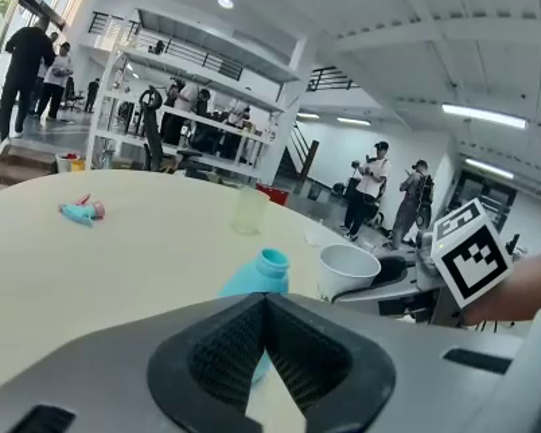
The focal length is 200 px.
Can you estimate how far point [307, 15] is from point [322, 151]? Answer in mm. 4052 mm
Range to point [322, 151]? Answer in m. 5.842 m
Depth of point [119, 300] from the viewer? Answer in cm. 20.5 cm
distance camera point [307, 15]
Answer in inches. 78.7 in
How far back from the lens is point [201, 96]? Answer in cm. 240.4 cm
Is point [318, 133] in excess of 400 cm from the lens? yes
